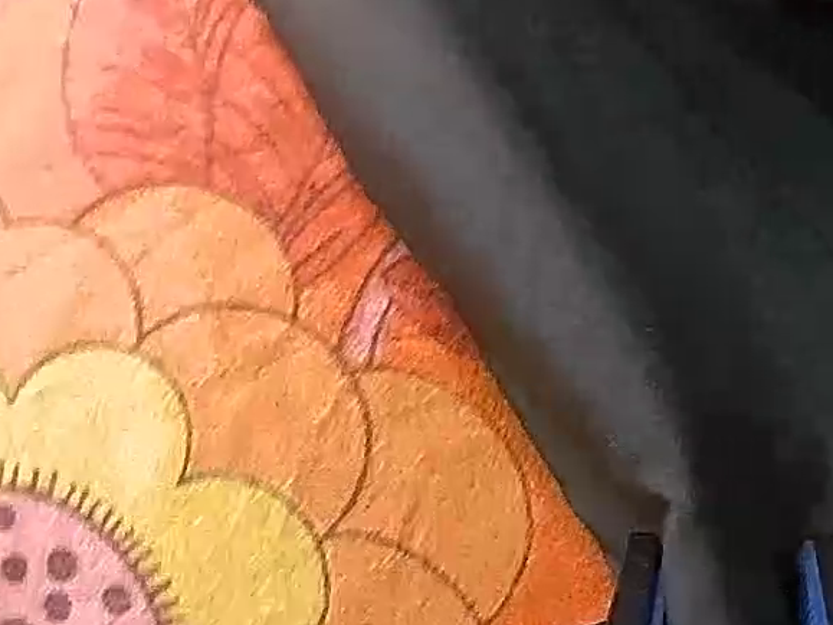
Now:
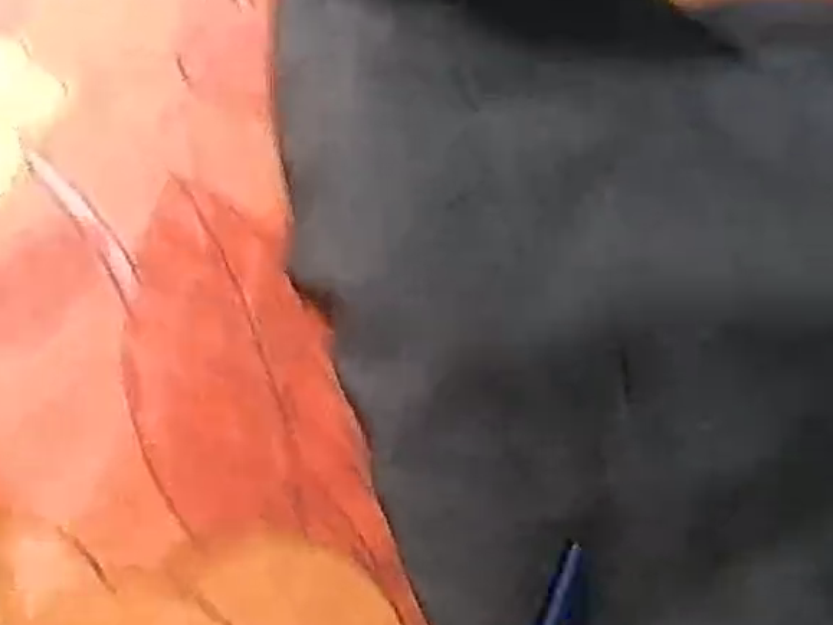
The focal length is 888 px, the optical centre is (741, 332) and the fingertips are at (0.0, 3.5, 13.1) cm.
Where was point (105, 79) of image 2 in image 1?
out of view
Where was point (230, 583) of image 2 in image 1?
[131, 227]
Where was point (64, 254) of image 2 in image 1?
out of view
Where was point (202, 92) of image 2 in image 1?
out of view
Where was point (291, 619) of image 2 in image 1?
[184, 260]
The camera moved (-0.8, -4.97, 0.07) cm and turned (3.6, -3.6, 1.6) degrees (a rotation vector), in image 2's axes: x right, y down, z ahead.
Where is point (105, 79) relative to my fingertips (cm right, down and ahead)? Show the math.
Same point in image 1: out of view, so can't triangulate
Estimated depth ≈ 17.7 cm
Right of the camera ≈ -16.2 cm
Down from the camera ≈ -6.4 cm
From the fingertips = (right, down, depth) − fingertips = (-16.2, -6.4, 17.7) − (0.0, 3.5, 13.1) = (-16.2, -9.9, 4.6) cm
Is that point where the fingertips would close? no
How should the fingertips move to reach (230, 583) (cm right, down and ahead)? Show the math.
Same point in image 1: (131, 227)
Lens distortion: too large to triangulate
Estimated depth ≈ 12.9 cm
Right of the camera ≈ -8.7 cm
Down from the camera ≈ 4.3 cm
From the fingertips = (right, down, depth) − fingertips = (-8.7, 4.3, 12.9) − (0.0, 3.5, 13.1) = (-8.7, 0.8, -0.2) cm
Is that point where the fingertips would close? no
